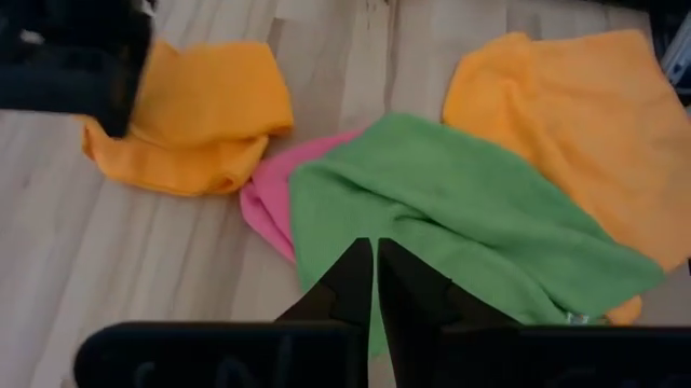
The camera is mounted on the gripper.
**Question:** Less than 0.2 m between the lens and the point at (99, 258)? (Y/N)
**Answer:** N

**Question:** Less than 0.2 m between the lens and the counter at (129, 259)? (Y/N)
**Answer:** N

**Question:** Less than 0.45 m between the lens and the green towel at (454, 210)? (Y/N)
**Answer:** Y

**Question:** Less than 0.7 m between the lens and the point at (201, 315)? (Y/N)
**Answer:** Y

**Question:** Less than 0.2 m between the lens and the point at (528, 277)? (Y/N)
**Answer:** N

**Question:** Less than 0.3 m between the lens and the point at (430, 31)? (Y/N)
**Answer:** N

